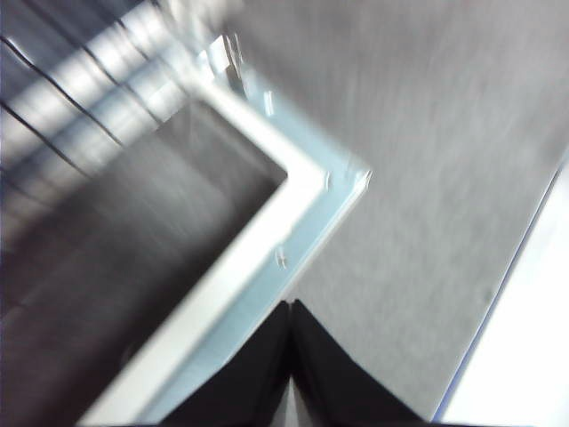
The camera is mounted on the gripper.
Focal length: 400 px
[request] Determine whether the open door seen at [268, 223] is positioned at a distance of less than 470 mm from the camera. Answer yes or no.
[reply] Yes
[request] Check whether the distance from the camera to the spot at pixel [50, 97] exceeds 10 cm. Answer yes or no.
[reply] Yes
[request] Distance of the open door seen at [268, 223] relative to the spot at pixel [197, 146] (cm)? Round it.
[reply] Around 9 cm
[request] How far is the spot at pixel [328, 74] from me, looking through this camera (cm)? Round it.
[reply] Around 34 cm
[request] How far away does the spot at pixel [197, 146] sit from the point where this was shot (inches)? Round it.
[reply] Around 11 in
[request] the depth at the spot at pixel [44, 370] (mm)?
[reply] Around 229 mm
